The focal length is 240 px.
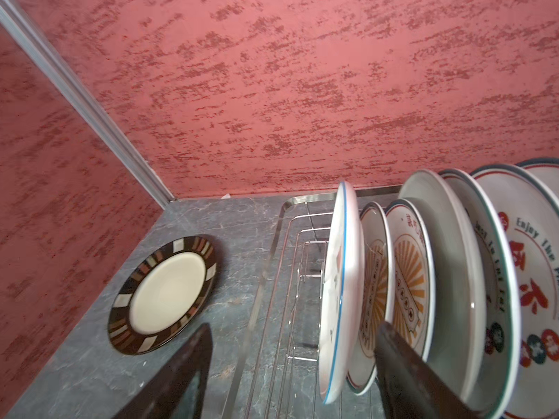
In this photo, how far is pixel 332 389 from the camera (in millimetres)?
175

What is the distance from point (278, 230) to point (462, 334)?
0.24m

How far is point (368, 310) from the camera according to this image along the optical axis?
0.25m

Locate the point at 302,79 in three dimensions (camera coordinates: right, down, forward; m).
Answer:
(0.040, -0.208, 0.396)

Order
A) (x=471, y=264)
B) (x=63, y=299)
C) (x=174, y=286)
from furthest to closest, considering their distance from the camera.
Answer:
(x=63, y=299) → (x=174, y=286) → (x=471, y=264)

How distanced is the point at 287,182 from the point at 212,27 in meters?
0.32

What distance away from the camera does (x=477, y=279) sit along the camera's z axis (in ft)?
0.45

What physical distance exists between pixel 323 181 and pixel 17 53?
0.67 m

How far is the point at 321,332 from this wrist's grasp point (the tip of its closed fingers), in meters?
0.26

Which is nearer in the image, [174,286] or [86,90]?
[174,286]

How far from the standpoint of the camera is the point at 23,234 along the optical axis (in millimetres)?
495

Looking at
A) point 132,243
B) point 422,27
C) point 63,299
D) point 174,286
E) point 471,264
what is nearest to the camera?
point 471,264

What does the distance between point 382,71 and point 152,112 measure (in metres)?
0.49

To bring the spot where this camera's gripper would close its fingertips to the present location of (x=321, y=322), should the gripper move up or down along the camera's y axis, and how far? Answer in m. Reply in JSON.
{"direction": "down", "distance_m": 0.101}

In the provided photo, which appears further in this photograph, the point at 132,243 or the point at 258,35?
the point at 132,243

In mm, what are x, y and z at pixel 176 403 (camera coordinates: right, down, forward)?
(-30, 54, 73)

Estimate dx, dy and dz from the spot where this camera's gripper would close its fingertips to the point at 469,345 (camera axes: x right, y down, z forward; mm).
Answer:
(110, 28, 42)

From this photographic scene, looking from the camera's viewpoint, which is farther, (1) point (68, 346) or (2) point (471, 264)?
(1) point (68, 346)

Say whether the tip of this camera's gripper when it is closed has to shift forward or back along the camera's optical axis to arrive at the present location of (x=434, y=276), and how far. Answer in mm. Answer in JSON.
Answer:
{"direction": "forward", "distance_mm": 72}

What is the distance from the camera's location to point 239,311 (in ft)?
1.33

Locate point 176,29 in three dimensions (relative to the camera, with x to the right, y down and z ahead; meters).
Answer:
(-0.174, -0.287, 0.402)

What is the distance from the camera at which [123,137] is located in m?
0.64

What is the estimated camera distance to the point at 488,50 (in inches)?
11.70

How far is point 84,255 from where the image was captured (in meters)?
0.59

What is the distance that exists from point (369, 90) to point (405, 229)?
0.786 feet

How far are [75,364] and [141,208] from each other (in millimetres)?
376

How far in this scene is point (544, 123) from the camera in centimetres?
33.6
